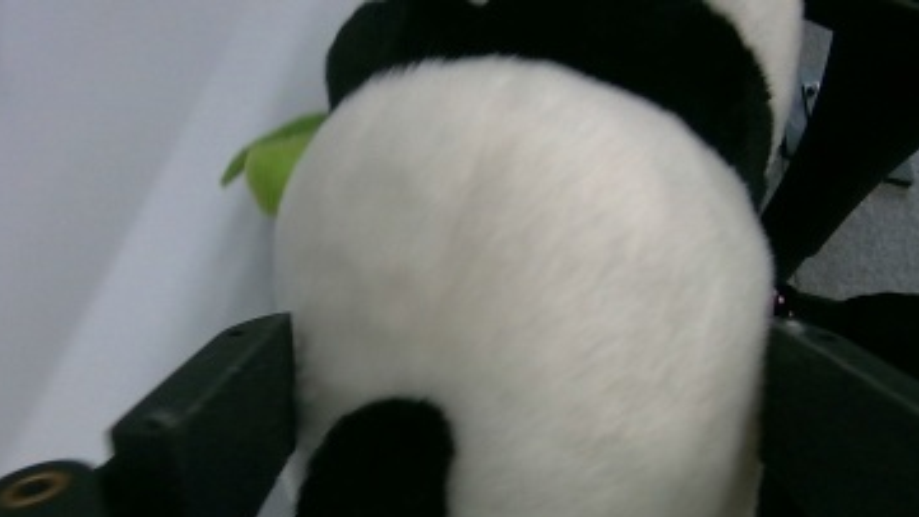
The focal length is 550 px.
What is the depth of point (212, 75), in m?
0.25
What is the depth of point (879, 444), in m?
0.07
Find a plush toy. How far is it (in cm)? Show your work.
Pixel: (525, 263)
Endpoints: (281, 305), (767, 305)
Size in the image = 767 - 281 = 486 px
Real size: about 8.6 cm
Distance from the camera = focal length * real size / size in the image = 550 * 8.6 / 486 = 9.7 cm
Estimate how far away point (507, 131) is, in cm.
10.3
